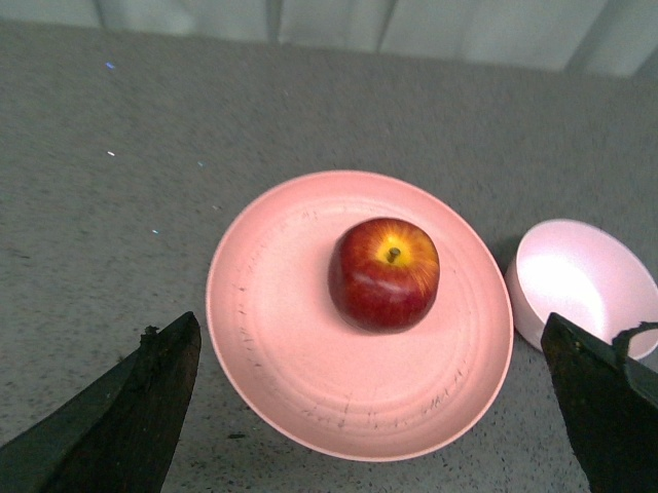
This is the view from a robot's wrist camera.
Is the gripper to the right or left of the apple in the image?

Left.

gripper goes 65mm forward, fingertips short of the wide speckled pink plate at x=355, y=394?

Yep.

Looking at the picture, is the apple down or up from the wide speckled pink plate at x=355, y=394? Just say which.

Up.

